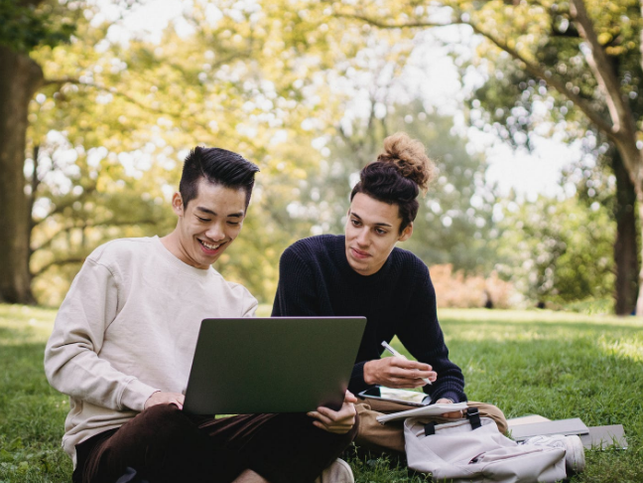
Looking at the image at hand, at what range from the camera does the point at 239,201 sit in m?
3.02

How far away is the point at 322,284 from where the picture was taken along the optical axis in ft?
11.6

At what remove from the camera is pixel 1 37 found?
754cm

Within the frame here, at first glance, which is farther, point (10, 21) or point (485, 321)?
point (485, 321)

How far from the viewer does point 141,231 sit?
80.5ft

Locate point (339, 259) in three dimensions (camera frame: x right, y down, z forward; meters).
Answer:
(0.10, 0.10, 3.67)

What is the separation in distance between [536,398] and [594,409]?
47 cm

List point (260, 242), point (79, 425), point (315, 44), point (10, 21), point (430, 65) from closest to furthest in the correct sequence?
point (79, 425) < point (10, 21) < point (315, 44) < point (260, 242) < point (430, 65)

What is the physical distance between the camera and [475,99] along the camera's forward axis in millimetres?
18302

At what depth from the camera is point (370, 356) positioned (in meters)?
3.78

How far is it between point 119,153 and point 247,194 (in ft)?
43.5

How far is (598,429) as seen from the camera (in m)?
3.73

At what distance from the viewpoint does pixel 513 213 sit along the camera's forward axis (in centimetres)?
2566

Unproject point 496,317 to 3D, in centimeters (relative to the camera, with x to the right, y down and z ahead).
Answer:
(283, 123, 1124)

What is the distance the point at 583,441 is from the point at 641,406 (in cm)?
73

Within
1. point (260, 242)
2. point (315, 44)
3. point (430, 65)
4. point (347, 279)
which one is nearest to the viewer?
point (347, 279)

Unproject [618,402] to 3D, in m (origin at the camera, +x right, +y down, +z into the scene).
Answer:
(1.82, 0.99, 4.27)

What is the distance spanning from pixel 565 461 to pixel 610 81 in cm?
1167

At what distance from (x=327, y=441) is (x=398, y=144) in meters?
1.62

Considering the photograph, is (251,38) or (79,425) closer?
(79,425)

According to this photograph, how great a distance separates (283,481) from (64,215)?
23.6 metres

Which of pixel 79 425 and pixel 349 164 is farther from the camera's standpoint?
pixel 349 164

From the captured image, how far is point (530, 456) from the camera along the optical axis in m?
2.97
